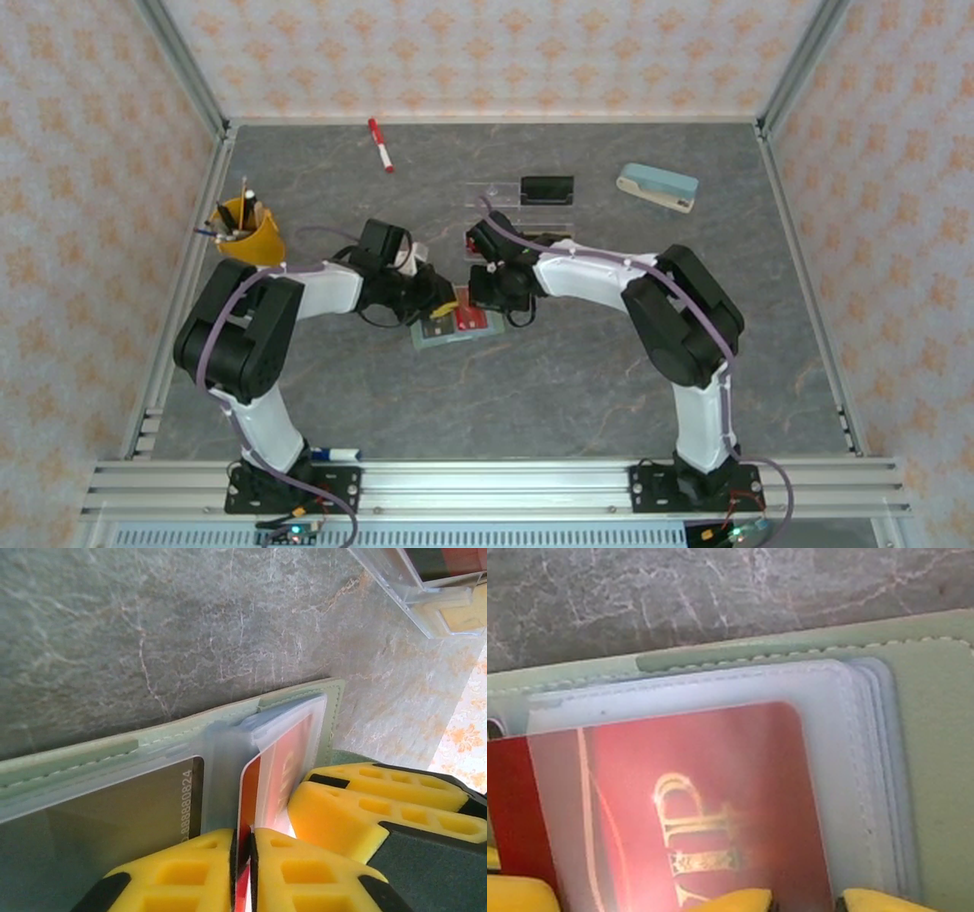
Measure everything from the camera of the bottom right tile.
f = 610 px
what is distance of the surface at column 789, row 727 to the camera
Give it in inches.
3.4 in
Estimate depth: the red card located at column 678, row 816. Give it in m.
0.097 m
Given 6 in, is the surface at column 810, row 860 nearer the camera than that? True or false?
True
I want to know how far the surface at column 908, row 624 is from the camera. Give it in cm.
8.3 cm
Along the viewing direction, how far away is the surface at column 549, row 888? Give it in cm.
10.8 cm
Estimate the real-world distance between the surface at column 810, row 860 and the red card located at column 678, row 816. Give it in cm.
2.1 cm
